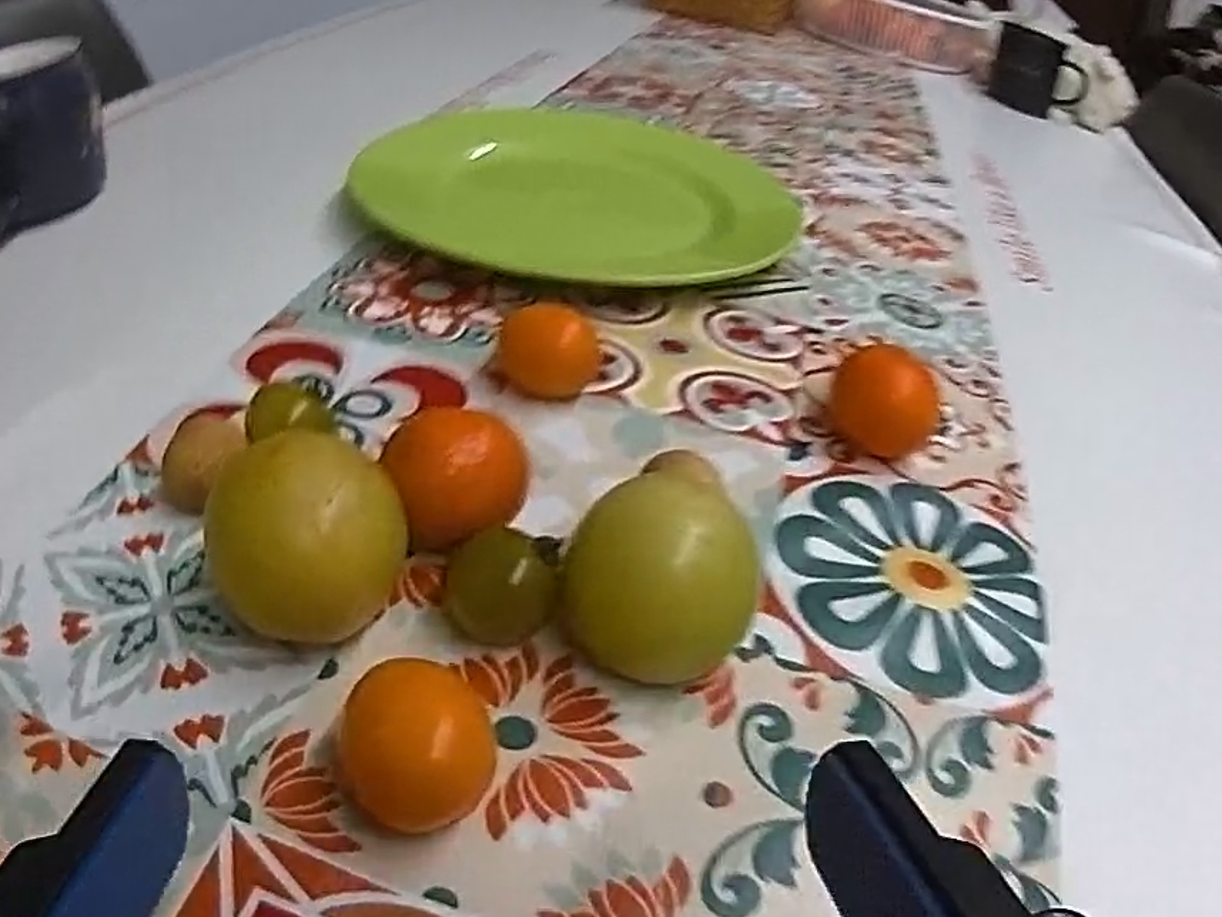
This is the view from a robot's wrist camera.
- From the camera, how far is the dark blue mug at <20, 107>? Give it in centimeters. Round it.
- 35 cm
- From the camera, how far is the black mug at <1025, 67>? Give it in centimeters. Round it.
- 75 cm
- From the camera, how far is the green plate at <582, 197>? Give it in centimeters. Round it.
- 42 cm
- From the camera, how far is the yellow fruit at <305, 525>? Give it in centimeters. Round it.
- 19 cm
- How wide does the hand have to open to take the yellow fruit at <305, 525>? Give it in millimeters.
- 46 mm
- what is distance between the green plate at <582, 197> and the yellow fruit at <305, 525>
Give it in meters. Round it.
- 0.29 m
